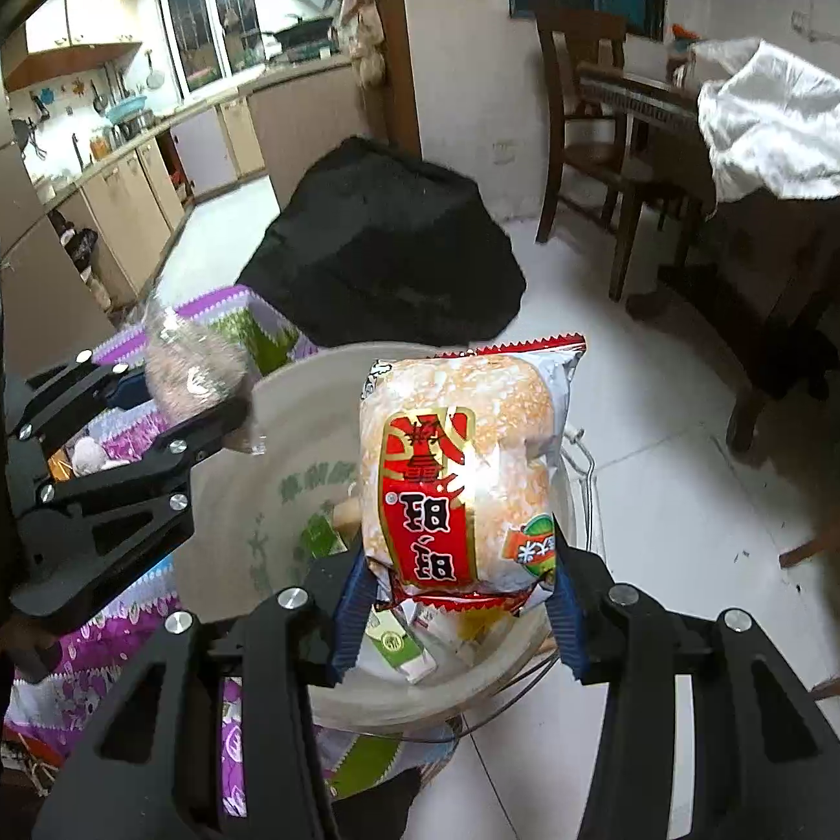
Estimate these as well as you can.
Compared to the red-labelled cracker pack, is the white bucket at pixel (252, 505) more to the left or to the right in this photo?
Left
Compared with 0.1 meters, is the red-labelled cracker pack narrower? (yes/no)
Yes
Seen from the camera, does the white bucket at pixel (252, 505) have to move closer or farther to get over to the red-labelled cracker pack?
Closer
